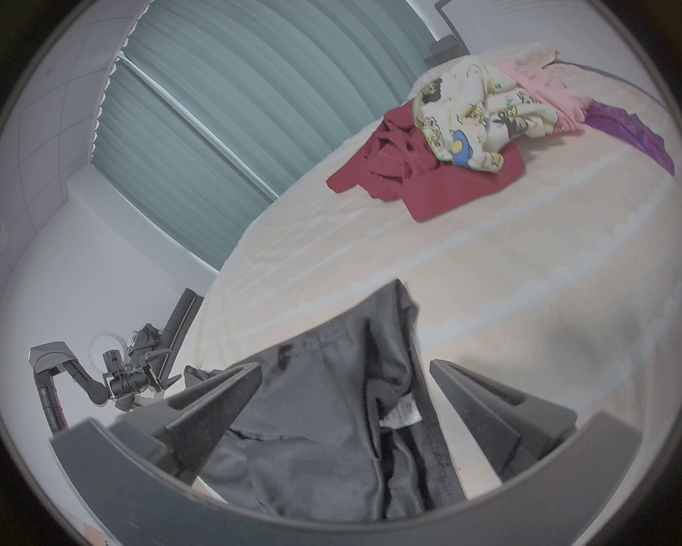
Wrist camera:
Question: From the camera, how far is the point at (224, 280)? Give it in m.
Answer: 0.812

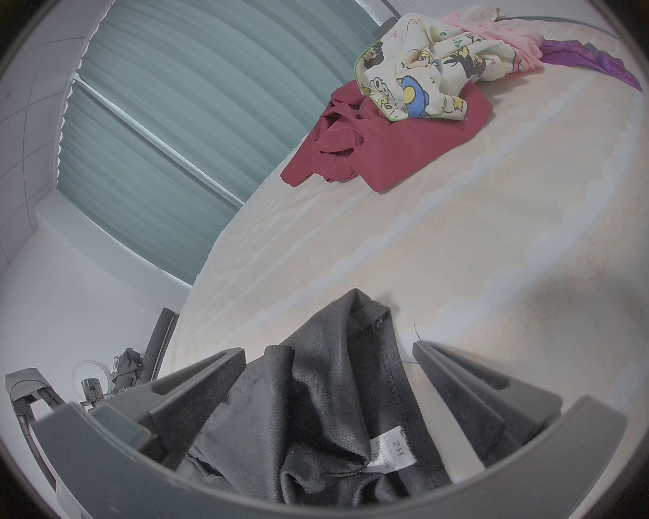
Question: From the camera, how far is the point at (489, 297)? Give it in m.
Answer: 0.069

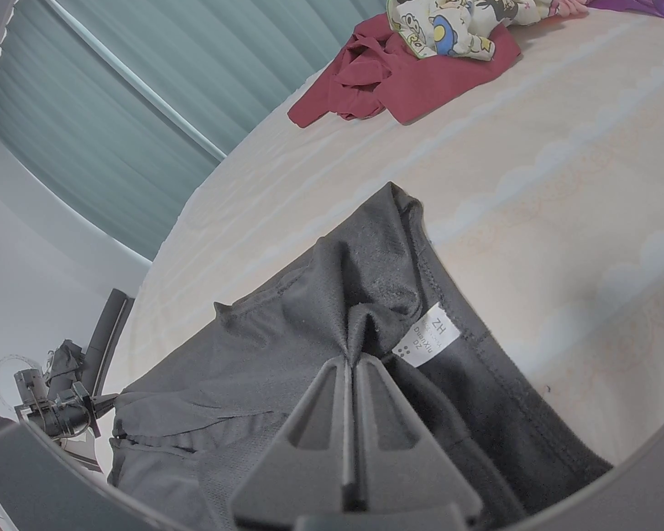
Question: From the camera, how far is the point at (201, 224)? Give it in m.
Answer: 0.580

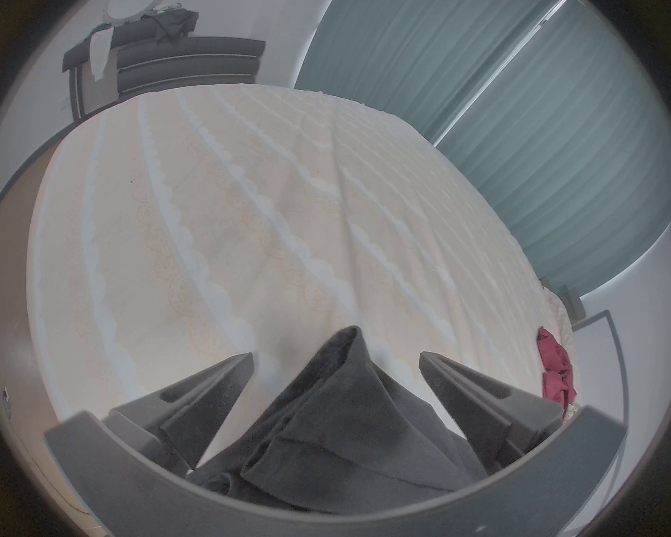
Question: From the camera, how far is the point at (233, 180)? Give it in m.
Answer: 0.159

